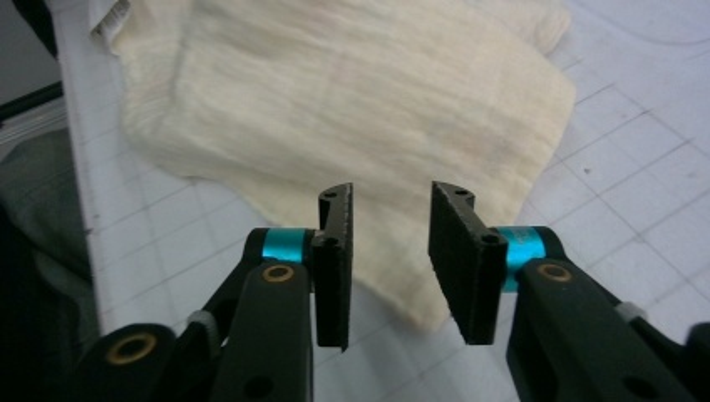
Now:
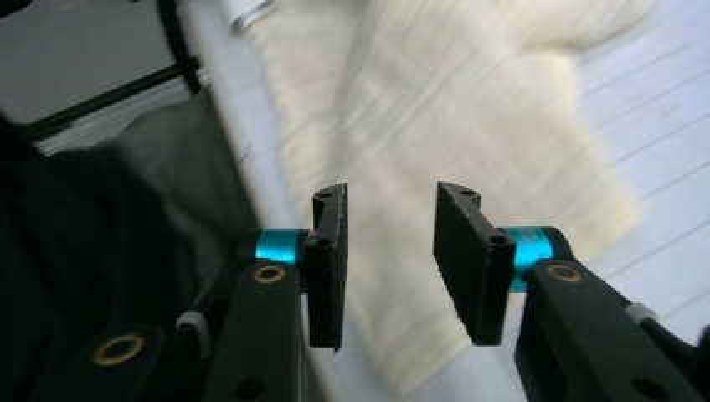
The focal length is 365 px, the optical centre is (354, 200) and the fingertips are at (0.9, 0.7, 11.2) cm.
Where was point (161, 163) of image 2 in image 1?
[38, 205]
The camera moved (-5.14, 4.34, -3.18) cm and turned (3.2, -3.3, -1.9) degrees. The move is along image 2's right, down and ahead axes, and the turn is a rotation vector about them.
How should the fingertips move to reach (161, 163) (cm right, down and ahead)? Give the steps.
In image 1: (38, 205)
Lens distortion: small
With the camera's turn undone = (38, 205) rotated by (-3.2, 3.3, 1.9) degrees = (72, 215)
Shift in x = 72 - 161 = -89 px
Pixels from centre = 72 - 354 = -282 px
Depth = (focal length * move right - pixels from centre * move ahead) / shift = (365 * (-5.14) - (-282) * (-3.18)) / (-89) = (-1876.1 - 896.76) / (-89) = -2772.86 / (-89) = 31.2 cm
Right of the camera = (x - centre x) * depth / focal length = (161 - 354) * 31.2 / 365 = -16.5 cm
Down from the camera = (y - centre y) * depth / focal length = (163 - 200) * 31.2 / 365 = -3.2 cm
From the fingertips = (right, down, depth) - fingertips = (-16.5, -3.2, 31.2) - (0.9, 0.7, 11.2) = (-17.4, -3.9, 20.0) cm
Would closing now pinch that exact spot? no
